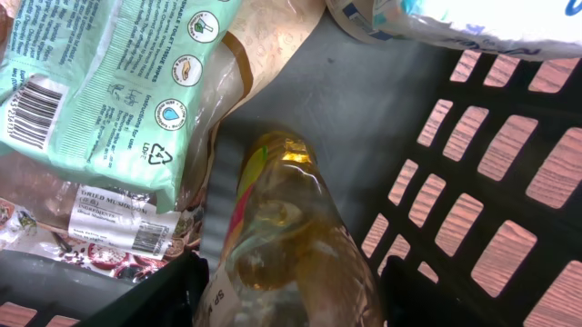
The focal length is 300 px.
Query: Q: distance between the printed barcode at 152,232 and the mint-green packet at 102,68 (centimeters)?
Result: 8.7 cm.
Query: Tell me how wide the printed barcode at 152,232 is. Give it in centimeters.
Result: 1.3 cm.
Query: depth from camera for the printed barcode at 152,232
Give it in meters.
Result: 0.159 m.
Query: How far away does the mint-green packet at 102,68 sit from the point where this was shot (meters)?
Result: 0.116 m.
